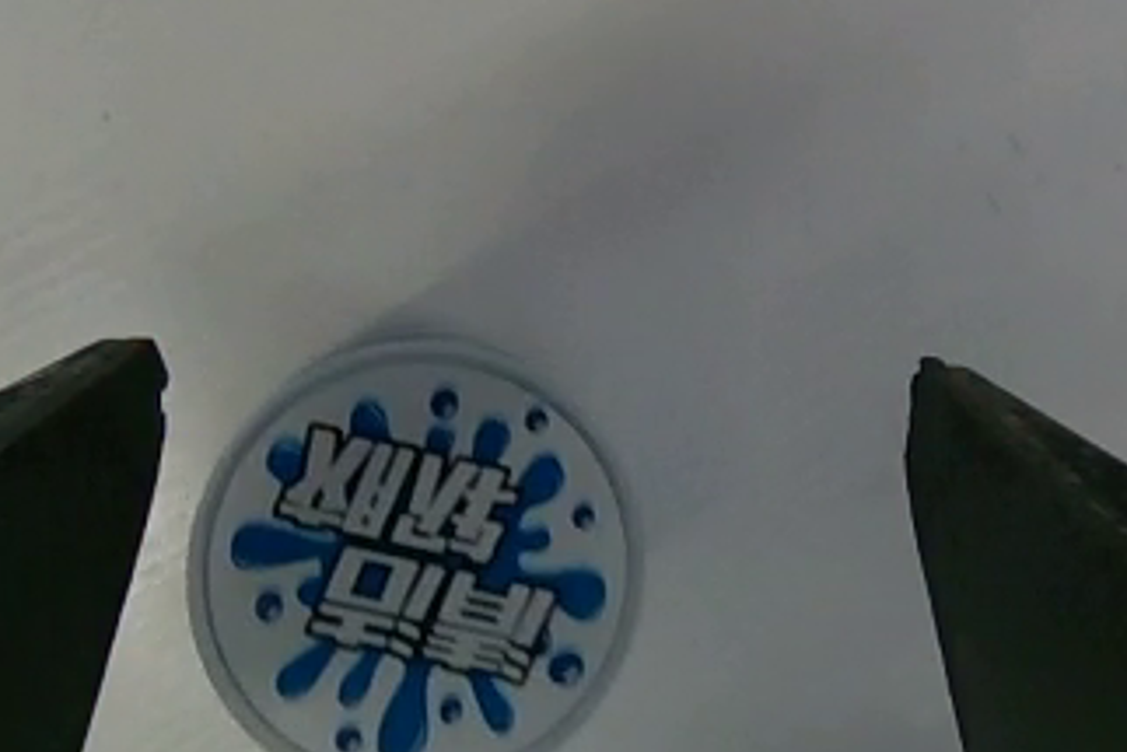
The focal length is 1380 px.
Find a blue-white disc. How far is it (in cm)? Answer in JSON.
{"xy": [414, 554], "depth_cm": 19.1}
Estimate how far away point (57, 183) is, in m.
0.254
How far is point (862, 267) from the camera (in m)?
0.274
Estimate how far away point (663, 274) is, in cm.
26.8
